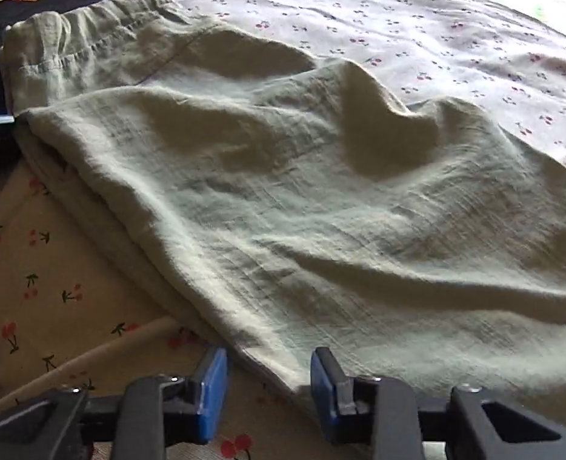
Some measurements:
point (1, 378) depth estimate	19.5 centimetres.
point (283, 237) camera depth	21.1 centimetres.
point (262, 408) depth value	16.6 centimetres.
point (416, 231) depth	20.8 centimetres.
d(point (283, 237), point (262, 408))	8.0 centimetres.
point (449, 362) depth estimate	17.0 centimetres.
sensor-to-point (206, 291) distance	18.0 centimetres.
